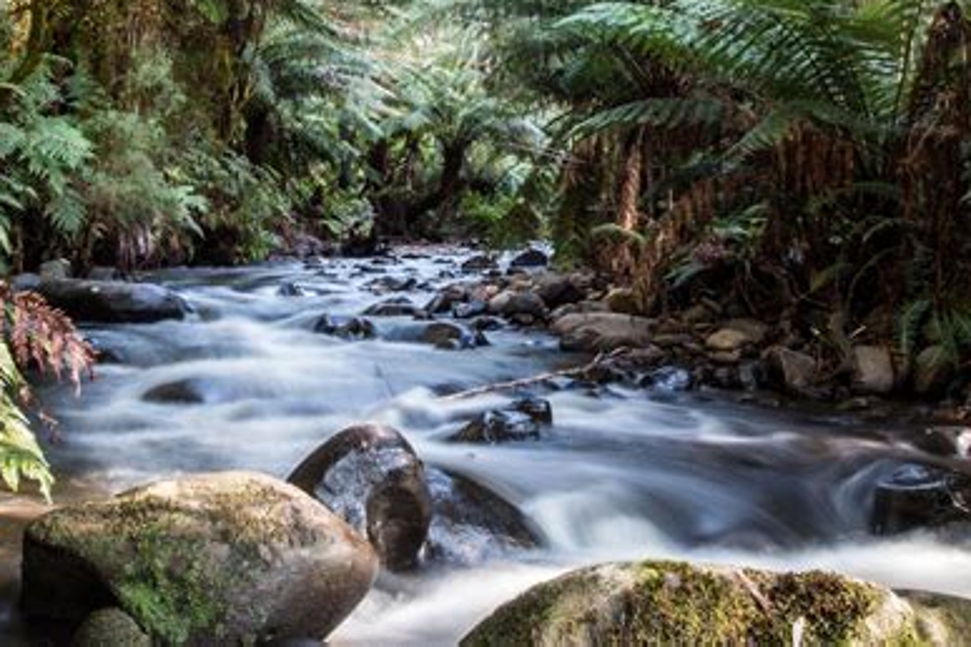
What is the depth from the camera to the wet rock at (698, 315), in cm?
648.8
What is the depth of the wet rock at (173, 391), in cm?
488.9
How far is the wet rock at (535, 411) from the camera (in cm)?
459.8
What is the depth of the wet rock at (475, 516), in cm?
312.1
